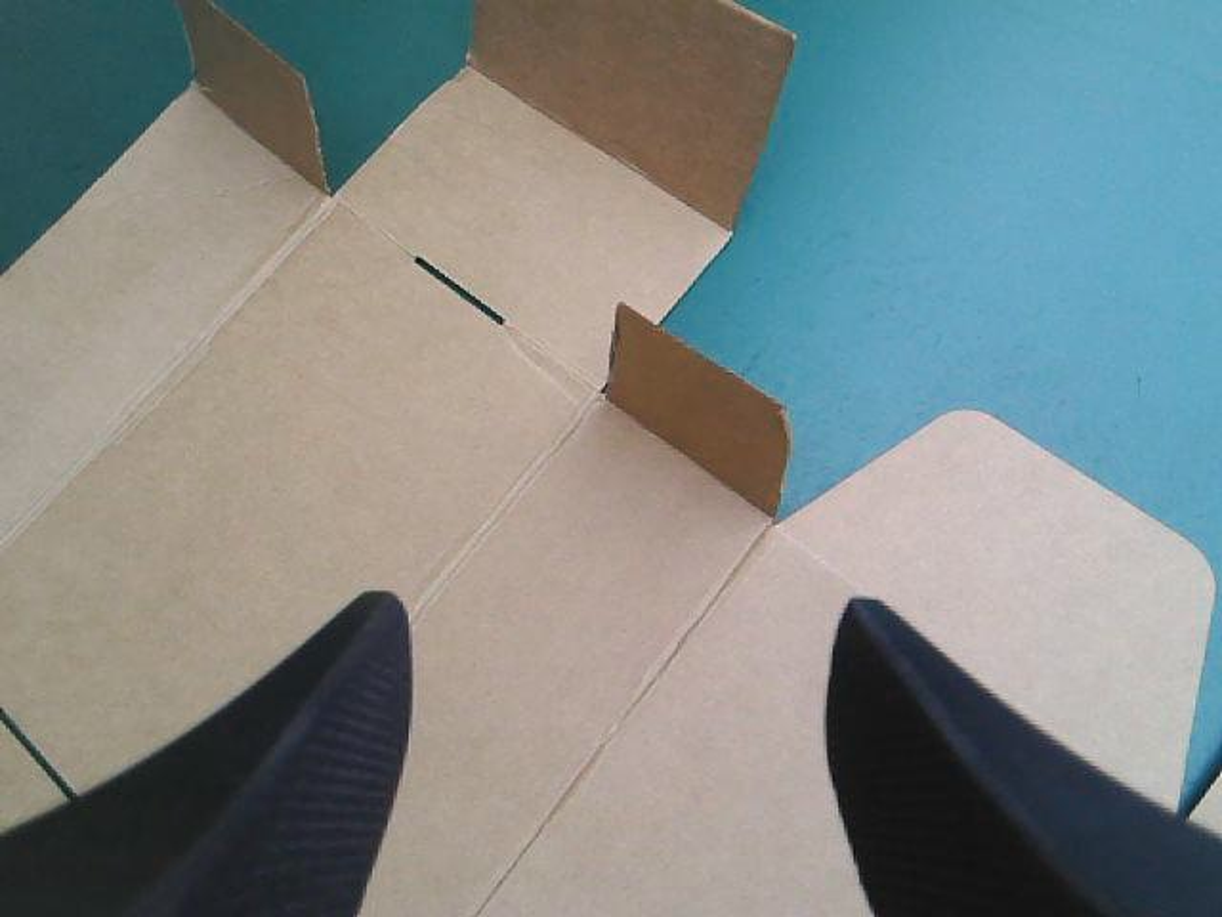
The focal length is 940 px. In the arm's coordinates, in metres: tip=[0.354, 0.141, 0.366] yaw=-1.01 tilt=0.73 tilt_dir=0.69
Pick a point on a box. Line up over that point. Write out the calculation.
Box: pixel (289, 442)
Where the gripper would land: (679, 741)
Gap right in the image ≈ -0.183 m
Gap up in the image ≈ 0.130 m
Image right, in the arm's axes = (cos(yaw), sin(yaw)) = (cos(-1.01), sin(-1.01)) = (0.532, -0.847)
Image up, in the arm's axes = (-sin(yaw), cos(yaw)) = (0.847, 0.532)
Move = gap right · image right + gap up · image up = -0.183 · (0.532, -0.847) + 0.130 · (0.847, 0.532) = (0.013, 0.224) m
Target = tip + move = (0.354, 0.141) + (0.013, 0.224) = (0.367, 0.365) m
Length of the move = √(0.013² + 0.224²) = 0.224 m
Lined up before moving (within 0.02 m)? 0.224 ≥ 0.02, so no
